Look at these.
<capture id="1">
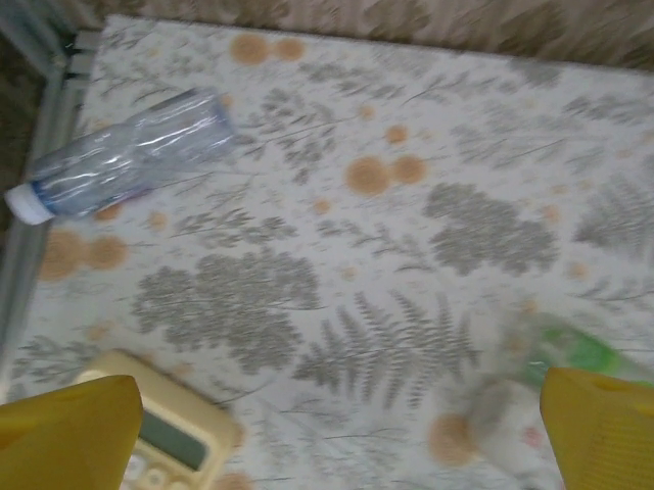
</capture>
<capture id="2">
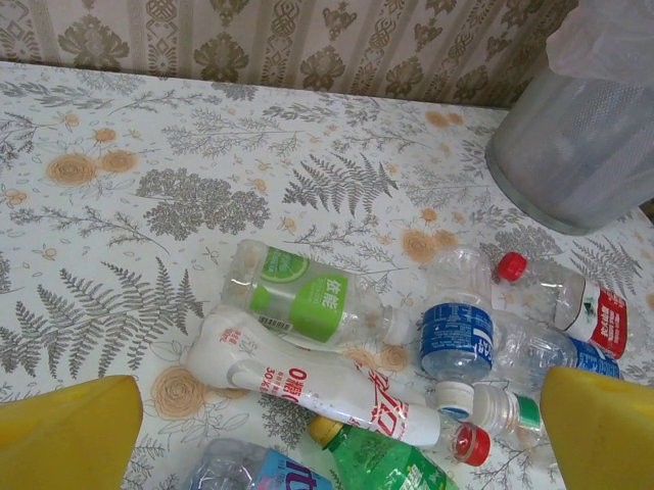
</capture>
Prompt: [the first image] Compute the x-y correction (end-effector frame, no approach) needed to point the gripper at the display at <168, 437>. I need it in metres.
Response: It needs 0.120 meters to the left and 0.179 meters down.

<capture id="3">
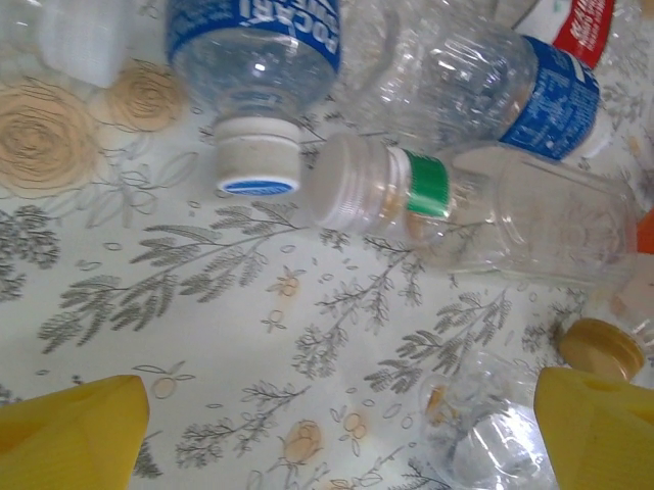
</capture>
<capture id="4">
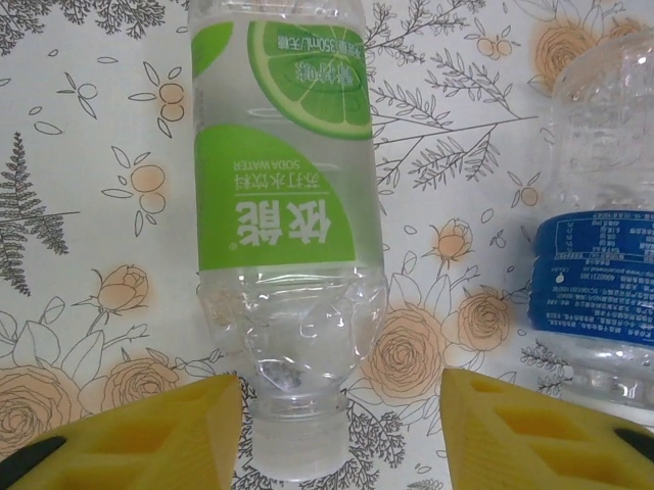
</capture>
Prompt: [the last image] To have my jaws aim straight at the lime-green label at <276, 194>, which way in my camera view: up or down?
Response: The answer is up.

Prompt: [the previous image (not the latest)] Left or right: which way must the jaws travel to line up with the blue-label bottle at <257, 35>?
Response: Going by the photo, left.

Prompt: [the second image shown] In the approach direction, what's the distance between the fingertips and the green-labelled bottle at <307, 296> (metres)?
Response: The green-labelled bottle at <307, 296> is 0.198 meters ahead.

